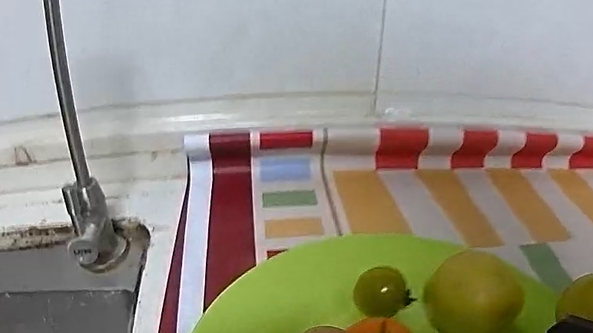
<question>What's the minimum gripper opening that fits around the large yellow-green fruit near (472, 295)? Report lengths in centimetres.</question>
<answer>Maybe 5 cm.</answer>
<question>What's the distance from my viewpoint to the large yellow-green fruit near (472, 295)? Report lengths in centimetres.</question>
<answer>It's roughly 22 cm from the lens.</answer>
